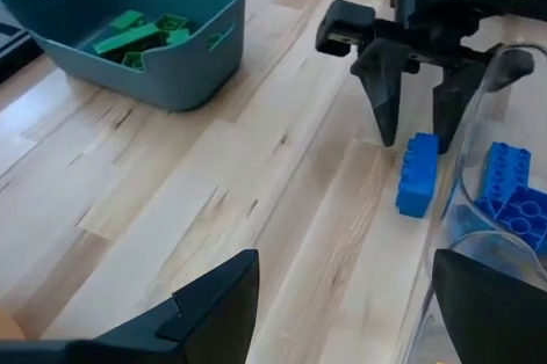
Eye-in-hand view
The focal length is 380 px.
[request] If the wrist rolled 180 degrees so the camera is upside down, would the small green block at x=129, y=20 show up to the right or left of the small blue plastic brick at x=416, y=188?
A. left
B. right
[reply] B
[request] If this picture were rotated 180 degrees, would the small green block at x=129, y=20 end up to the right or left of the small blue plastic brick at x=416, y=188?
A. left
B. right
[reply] B
